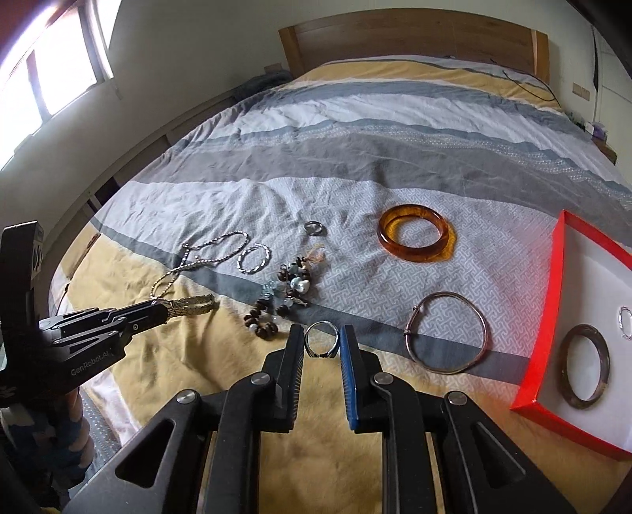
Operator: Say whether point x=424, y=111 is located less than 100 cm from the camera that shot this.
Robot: yep
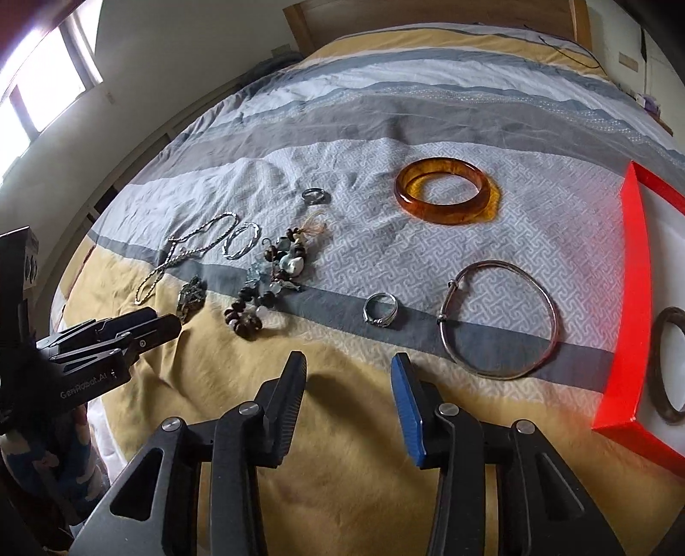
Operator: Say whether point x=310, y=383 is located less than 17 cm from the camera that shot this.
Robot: yep
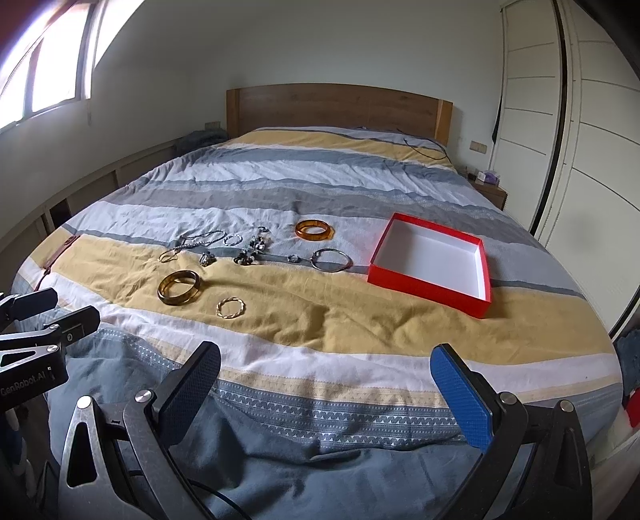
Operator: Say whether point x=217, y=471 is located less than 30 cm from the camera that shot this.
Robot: yep
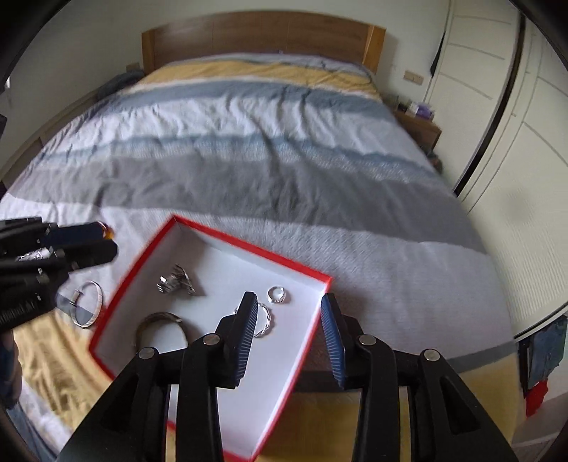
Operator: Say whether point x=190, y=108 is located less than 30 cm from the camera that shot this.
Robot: nope
